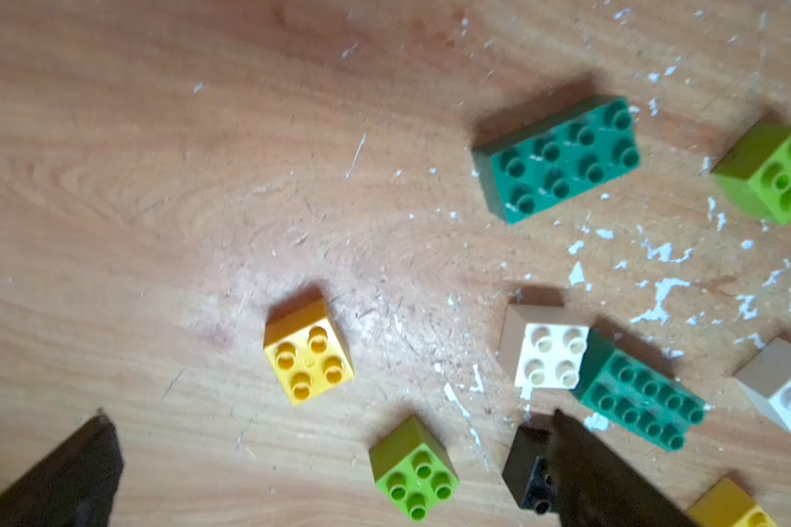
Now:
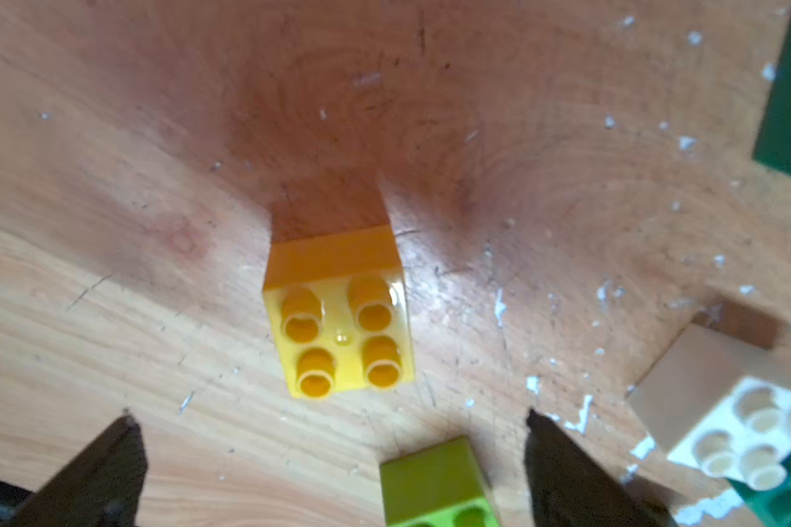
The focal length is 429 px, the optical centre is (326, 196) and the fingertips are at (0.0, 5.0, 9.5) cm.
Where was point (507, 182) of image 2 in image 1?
[375, 259]
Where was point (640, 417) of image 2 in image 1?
[503, 368]
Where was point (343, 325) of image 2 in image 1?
[307, 355]
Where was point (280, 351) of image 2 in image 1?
[279, 379]
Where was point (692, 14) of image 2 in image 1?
[426, 162]
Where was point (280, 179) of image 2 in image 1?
[262, 291]
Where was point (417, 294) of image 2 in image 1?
[351, 332]
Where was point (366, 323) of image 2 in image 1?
[316, 349]
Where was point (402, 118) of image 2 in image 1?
[312, 244]
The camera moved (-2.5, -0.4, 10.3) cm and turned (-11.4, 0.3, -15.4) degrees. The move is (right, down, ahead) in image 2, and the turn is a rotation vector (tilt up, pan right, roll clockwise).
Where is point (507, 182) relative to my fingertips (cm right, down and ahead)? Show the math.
In image 1: (375, 259)
Lens distortion: small
Without the rotation = (375, 259) rotated by (11.4, -0.3, 15.4) degrees = (365, 184)
Shift in x = 365 − 507 = -142 px
Pixels from centre = 365 − 326 = 39 px
Depth = (focal length × move right − pixels from centre × move ahead) / shift = (429 × (-2.5) − 39 × 10.3) / (-142) = (-1072.5 − 401.7) / (-142) = -1474.2 / (-142) = 10.4 cm
Right of the camera = (x − centre x) × depth / focal length = (507 − 326) × 10.4 / 429 = 4.4 cm
Down from the camera = (y − centre y) × depth / focal length = (182 − 196) × 10.4 / 429 = -0.3 cm
From the fingertips = (right, down, depth) − fingertips = (4.4, -0.3, 10.4) − (0.0, 5.0, 9.5) = (4.4, -5.3, 0.9) cm
Between the fingers? no
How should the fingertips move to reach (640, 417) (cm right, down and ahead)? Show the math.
In image 1: (503, 368)
Lens distortion: small
Without the rotation = (503, 368) rotated by (11.4, -0.3, 15.4) degrees = (451, 313)
Shift in x = 451 − 640 = -189 px
Pixels from centre = 451 − 326 = 125 px
Depth = (focal length × move right − pixels from centre × move ahead) / shift = (429 × (-2.5) − 125 × 10.3) / (-189) = (-1072.5 − 1287.5) / (-189) = -2360 / (-189) = 12.5 cm
Right of the camera ≈ 9.2 cm
Down from the camera ≈ 6.1 cm
From the fingertips = (right, down, depth) − fingertips = (9.2, 6.1, 12.5) − (0.0, 5.0, 9.5) = (9.2, 1.1, 3.0) cm
Between the fingers? no
